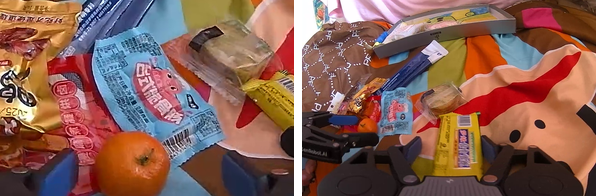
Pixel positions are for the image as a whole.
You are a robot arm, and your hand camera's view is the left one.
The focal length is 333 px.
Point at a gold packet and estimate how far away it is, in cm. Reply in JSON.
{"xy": [18, 64], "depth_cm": 15.7}
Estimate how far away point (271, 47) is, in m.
0.255
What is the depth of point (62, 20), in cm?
18.9
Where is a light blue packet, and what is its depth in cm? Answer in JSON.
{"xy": [160, 91], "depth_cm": 19.4}
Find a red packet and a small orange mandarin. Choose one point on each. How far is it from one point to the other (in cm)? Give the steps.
Red packet: at (76, 109), depth ~ 18.2 cm
Small orange mandarin: at (132, 167), depth ~ 14.1 cm
Offset in the image plane ~ 4.0 cm
Depth offset = 18.2 - 14.1 = 4.1 cm
Straight-line distance = sqrt(offset in the image plane**2 + depth offset**2) = sqrt(4.0**2 + 4.1**2) = 5.7 cm
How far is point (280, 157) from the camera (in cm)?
17.9
